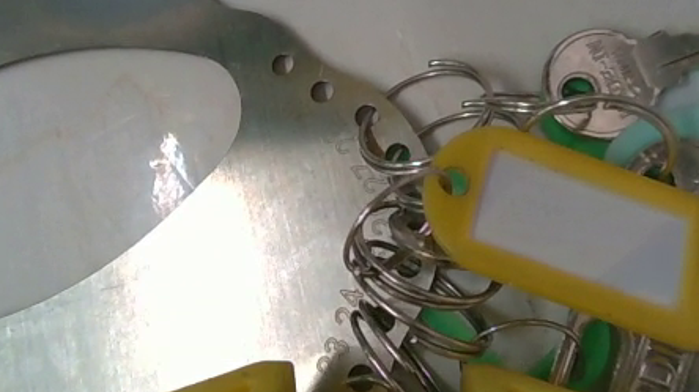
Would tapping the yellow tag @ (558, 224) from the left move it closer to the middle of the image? no
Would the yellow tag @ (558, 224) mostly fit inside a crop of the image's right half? yes
